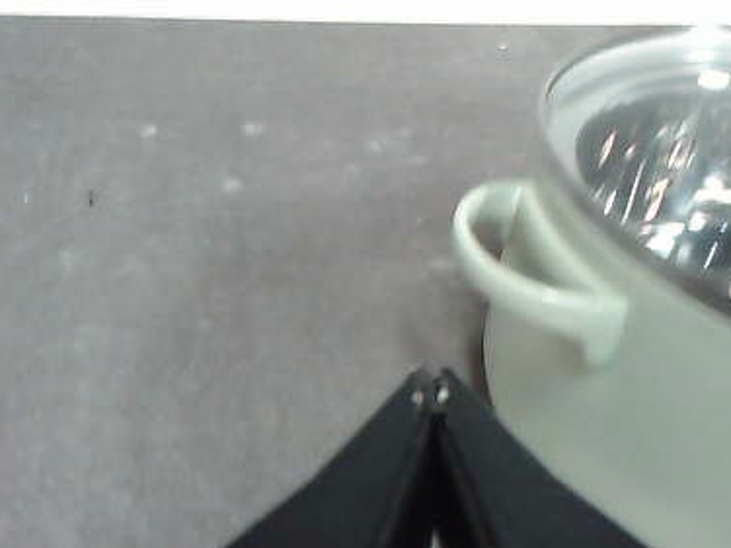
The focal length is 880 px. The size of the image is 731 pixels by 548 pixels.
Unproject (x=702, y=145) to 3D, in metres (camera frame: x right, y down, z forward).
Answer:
(0.157, -0.060, 0.401)

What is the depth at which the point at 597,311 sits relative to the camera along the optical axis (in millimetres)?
257

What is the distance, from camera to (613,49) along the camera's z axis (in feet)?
1.20

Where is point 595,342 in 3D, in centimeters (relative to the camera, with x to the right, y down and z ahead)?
(6.9, 2.1, 26.4)

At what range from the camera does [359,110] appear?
0.62m

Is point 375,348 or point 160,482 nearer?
point 160,482

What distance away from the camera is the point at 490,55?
71.7 centimetres

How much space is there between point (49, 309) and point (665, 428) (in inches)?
11.41

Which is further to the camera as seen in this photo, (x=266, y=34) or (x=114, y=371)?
(x=266, y=34)

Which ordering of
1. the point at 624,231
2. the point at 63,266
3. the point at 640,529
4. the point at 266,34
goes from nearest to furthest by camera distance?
the point at 624,231 → the point at 640,529 → the point at 63,266 → the point at 266,34

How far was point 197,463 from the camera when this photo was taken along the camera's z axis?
36.0 centimetres

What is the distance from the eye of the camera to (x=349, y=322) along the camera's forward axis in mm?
434

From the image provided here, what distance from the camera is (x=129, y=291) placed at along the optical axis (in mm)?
443

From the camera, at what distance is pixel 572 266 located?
0.897ft

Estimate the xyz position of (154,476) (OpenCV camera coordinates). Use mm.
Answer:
(-80, 77, 353)

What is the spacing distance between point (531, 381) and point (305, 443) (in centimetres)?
10.7

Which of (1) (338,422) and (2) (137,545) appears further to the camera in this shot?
(1) (338,422)

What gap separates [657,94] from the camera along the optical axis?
381mm

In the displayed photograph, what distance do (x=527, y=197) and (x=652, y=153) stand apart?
0.12 meters

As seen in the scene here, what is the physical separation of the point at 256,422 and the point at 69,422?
74 mm

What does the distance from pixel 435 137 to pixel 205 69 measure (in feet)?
0.61

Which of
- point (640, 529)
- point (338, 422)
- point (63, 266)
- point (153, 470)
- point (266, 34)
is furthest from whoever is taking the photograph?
point (266, 34)

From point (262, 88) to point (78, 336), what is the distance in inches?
11.00
